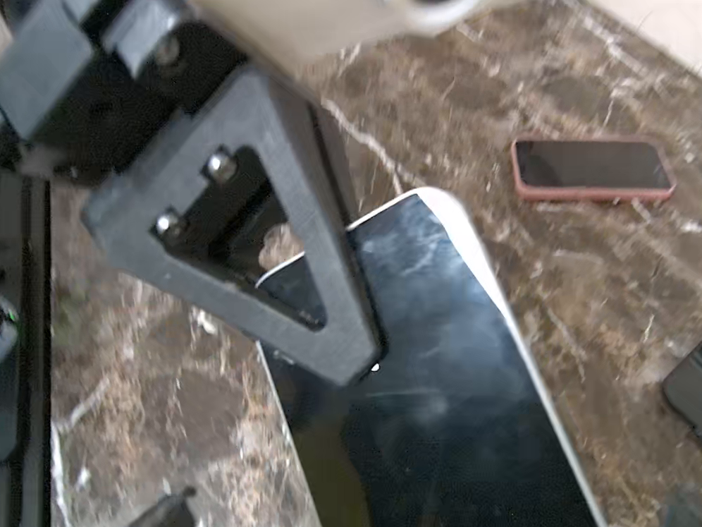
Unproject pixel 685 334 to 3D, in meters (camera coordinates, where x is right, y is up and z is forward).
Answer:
(0.257, -0.052, 0.327)

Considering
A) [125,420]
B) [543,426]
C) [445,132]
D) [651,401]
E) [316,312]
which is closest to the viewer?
[543,426]

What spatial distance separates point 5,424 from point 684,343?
47.9 centimetres

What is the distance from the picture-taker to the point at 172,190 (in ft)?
0.45

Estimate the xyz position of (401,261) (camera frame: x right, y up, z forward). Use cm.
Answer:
(1.5, 0.1, 13.0)

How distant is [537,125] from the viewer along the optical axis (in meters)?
0.49

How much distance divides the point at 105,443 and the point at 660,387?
0.38 metres

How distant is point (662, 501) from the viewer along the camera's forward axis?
26.9 centimetres

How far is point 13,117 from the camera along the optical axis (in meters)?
0.12

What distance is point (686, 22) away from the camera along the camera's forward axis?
1.739ft

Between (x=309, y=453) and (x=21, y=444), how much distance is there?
30.2 centimetres

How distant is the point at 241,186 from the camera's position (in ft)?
0.47

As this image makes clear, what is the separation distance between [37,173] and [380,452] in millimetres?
112

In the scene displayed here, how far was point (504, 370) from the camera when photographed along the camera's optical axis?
0.12 m

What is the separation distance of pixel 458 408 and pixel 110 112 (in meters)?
0.11

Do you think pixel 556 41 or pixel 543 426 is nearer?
pixel 543 426

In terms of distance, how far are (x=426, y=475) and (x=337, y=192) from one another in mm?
79

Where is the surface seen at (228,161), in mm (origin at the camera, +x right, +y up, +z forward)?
(-31, 26, 133)

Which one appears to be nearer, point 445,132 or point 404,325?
point 404,325

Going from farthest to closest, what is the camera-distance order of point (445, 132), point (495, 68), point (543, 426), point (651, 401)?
point (495, 68), point (445, 132), point (651, 401), point (543, 426)

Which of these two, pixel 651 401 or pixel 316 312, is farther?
pixel 651 401

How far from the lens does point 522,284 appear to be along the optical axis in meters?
0.37

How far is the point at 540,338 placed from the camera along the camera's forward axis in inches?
13.53
